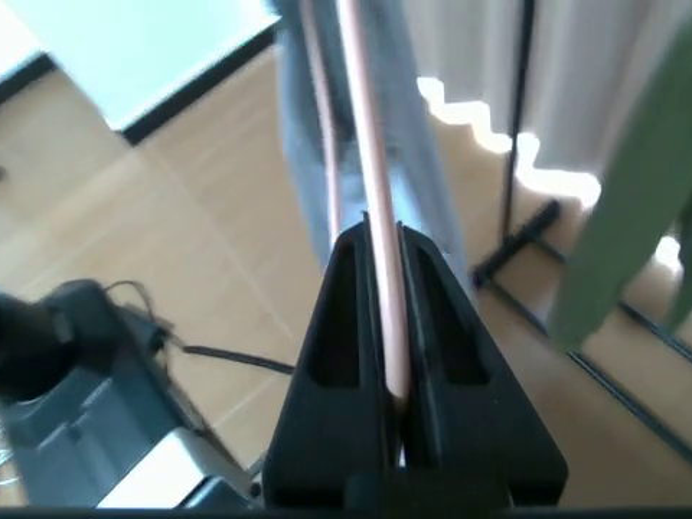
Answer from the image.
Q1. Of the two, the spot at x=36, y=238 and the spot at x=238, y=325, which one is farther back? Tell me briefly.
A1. The spot at x=36, y=238 is more distant.

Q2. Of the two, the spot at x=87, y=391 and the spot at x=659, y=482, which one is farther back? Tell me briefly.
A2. The spot at x=659, y=482 is more distant.

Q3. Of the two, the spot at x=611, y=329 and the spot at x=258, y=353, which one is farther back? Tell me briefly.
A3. The spot at x=258, y=353 is more distant.

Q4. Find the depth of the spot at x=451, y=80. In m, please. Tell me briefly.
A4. I'd estimate 1.24 m.

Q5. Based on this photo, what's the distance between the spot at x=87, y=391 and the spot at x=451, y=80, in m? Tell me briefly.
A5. My estimate is 1.13 m.

